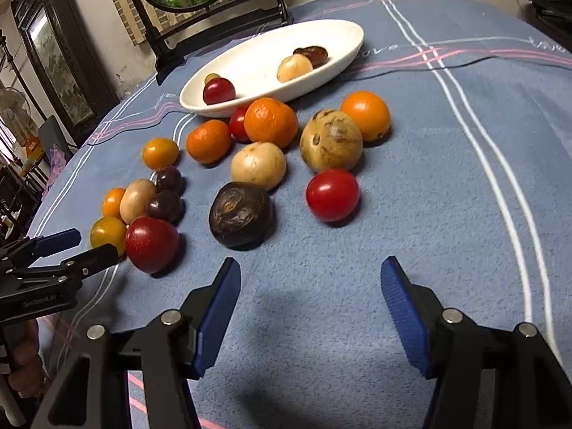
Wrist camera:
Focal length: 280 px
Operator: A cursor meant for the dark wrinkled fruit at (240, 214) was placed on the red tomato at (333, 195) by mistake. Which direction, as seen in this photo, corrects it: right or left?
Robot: left
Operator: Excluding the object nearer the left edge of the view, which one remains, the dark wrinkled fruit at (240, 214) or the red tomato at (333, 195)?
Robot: the red tomato
